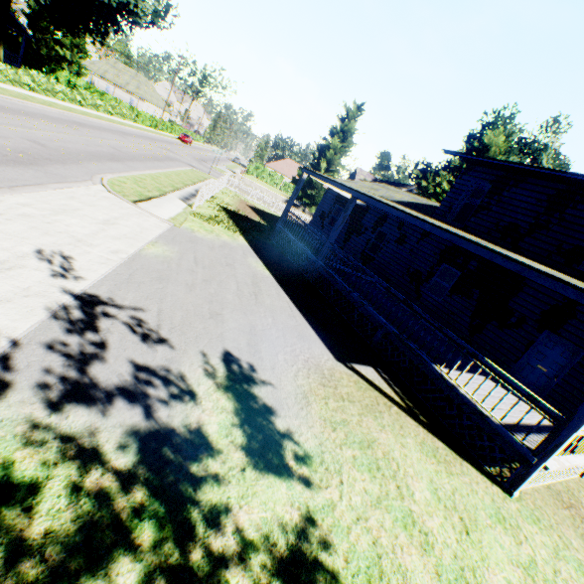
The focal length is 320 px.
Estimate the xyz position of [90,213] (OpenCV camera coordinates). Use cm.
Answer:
(-590, -231, 921)

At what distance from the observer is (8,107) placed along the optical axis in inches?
642

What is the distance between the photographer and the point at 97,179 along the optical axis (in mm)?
12681

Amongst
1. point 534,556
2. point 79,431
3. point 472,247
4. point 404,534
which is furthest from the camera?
point 472,247

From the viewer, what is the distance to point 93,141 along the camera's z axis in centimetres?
1923

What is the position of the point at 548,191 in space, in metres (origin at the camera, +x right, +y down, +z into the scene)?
(9.71, -3.82, 12.18)

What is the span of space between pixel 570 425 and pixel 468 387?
260cm

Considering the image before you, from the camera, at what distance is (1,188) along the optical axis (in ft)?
26.2

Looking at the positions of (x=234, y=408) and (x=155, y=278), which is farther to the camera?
(x=155, y=278)

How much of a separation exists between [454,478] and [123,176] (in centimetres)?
1669

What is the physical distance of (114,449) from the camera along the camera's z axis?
12.1ft

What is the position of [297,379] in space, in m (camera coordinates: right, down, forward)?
(0.11, 1.90, 6.87)

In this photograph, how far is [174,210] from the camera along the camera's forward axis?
13829 millimetres

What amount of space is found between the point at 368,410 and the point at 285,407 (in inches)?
91.9

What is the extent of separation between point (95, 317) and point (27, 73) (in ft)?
100

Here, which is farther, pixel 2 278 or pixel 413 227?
pixel 413 227

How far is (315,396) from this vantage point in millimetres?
6633

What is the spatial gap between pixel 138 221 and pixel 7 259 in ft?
17.2

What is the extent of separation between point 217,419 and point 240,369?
1452 millimetres

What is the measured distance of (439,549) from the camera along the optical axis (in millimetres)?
4715

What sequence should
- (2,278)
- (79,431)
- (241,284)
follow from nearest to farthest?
(79,431) < (2,278) < (241,284)

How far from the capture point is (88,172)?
511 inches

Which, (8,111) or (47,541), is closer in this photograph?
(47,541)
